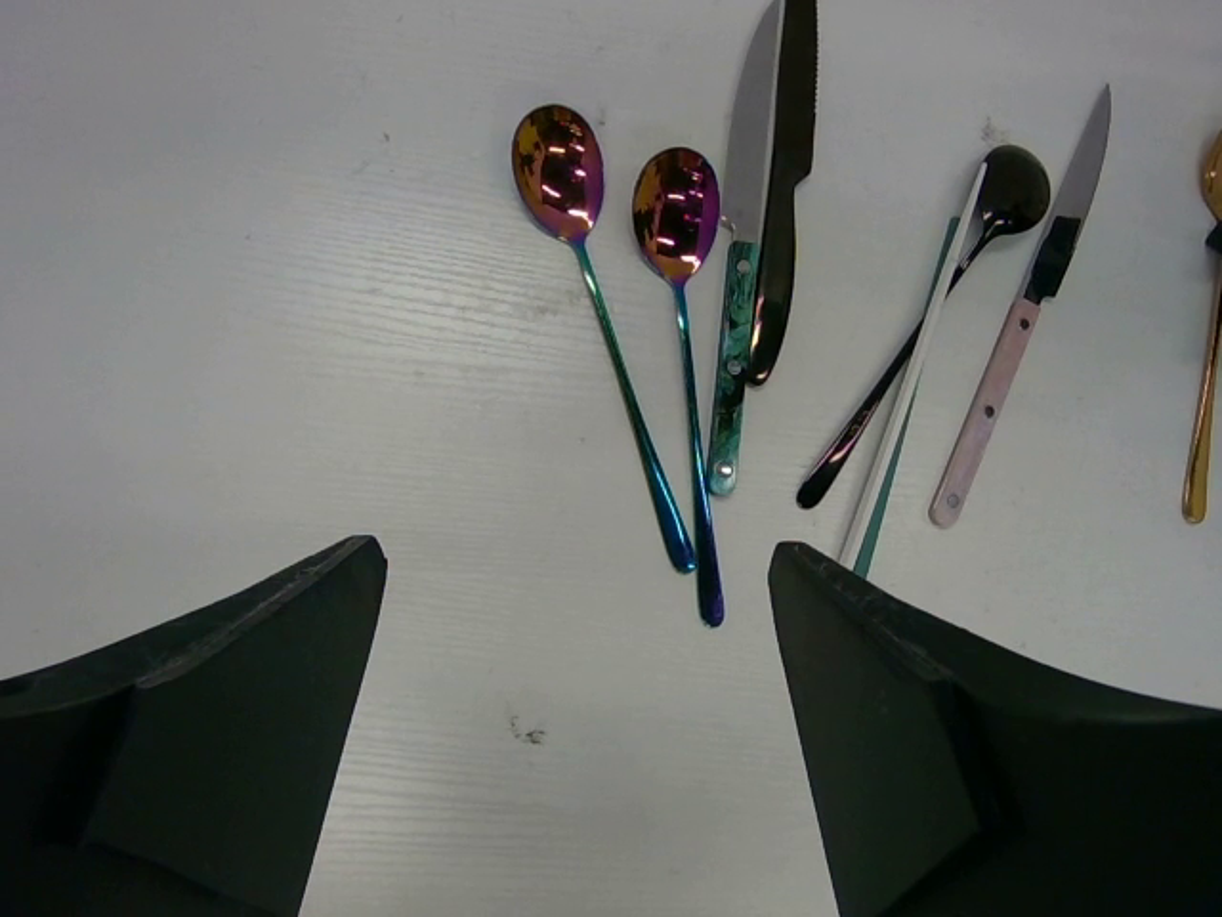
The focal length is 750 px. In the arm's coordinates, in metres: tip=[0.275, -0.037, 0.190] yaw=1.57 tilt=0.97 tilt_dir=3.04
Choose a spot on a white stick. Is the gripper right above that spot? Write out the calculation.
White stick: pixel (875, 478)
Going straight down, the gripper lands at: (533, 540)
Gap right in the image ≈ 0.155 m
Gap up in the image ≈ 0.027 m
Image right, in the arm's axes = (cos(yaw), sin(yaw)) = (cos(1.57), sin(1.57)) = (0.001, 1.000)
Image up, in the arm's axes = (-sin(yaw), cos(yaw)) = (-1.000, 0.001)
Move = gap right × image right + gap up × image up = 0.155 × (0.001, 1.000) + 0.027 × (-1.000, 0.001) = (-0.027, 0.155) m
New position = tip + move = (0.275, -0.037) + (-0.027, 0.155) = (0.248, 0.118) m
Length of the move = √((-0.027)² + 0.155²) = 0.157 m
Lined up (within 0.02 m)? 0.157 ≥ 0.02, so no
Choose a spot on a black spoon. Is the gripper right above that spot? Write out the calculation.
Black spoon: pixel (1016, 191)
Going straight down, the gripper lands at: (533, 540)
Gap right in the image ≈ 0.224 m
Gap up in the image ≈ 0.162 m
Image right, in the arm's axes = (cos(yaw), sin(yaw)) = (cos(1.57), sin(1.57)) = (0.001, 1.000)
Image up, in the arm's axes = (-sin(yaw), cos(yaw)) = (-1.000, 0.001)
Move = gap right × image right + gap up × image up = 0.224 × (0.001, 1.000) + 0.162 × (-1.000, 0.001) = (-0.162, 0.224) m
New position = tip + move = (0.275, -0.037) + (-0.162, 0.224) = (0.113, 0.187) m
Length of the move = √((-0.162)² + 0.224²) = 0.276 m
Lined up (within 0.02 m)? 0.276 ≥ 0.02, so no
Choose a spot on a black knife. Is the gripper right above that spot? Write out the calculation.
Black knife: pixel (791, 176)
Going straight down, the gripper lands at: (533, 540)
Gap right in the image ≈ 0.116 m
Gap up in the image ≈ 0.165 m
Image right, in the arm's axes = (cos(yaw), sin(yaw)) = (cos(1.57), sin(1.57)) = (0.001, 1.000)
Image up, in the arm's axes = (-sin(yaw), cos(yaw)) = (-1.000, 0.001)
Move = gap right × image right + gap up × image up = 0.116 × (0.001, 1.000) + 0.165 × (-1.000, 0.001) = (-0.165, 0.116) m
New position = tip + move = (0.275, -0.037) + (-0.165, 0.116) = (0.110, 0.079) m
Length of the move = √((-0.165)² + 0.116²) = 0.202 m
Lined up (within 0.02 m)? 0.202 ≥ 0.02, so no
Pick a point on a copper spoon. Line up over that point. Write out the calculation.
Copper spoon: pixel (558, 157)
Going straight down, the gripper lands at: (533, 540)
Gap right in the image ≈ 0.008 m
Gap up in the image ≈ 0.157 m
Image right, in the arm's axes = (cos(yaw), sin(yaw)) = (cos(1.57), sin(1.57)) = (0.001, 1.000)
Image up, in the arm's axes = (-sin(yaw), cos(yaw)) = (-1.000, 0.001)
Move = gap right × image right + gap up × image up = 0.008 × (0.001, 1.000) + 0.157 × (-1.000, 0.001) = (-0.157, 0.008) m
New position = tip + move = (0.275, -0.037) + (-0.157, 0.008) = (0.118, -0.029) m
Length of the move = √((-0.157)² + 0.008²) = 0.157 m
Lined up already (within 0.02 m)? 0.157 ≥ 0.02, so no
